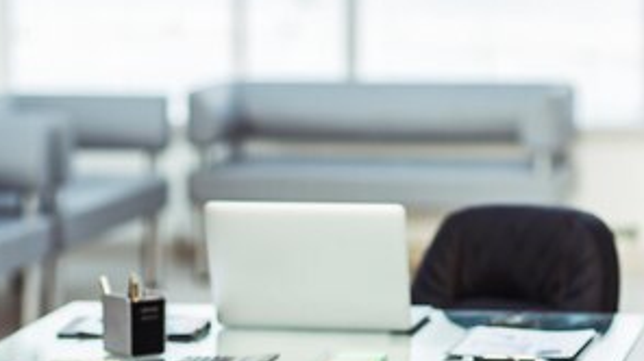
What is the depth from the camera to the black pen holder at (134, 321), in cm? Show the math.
Edges: (102, 324), (166, 324)
Physical size across the view ≈ 12.9 cm
Size in pixels = 166 - 102 = 64 px
Focal length ≈ 2400 px
Depth = focal length × physical size / size in pixels = 2400 × 12.9 / 64 = 483.8 cm
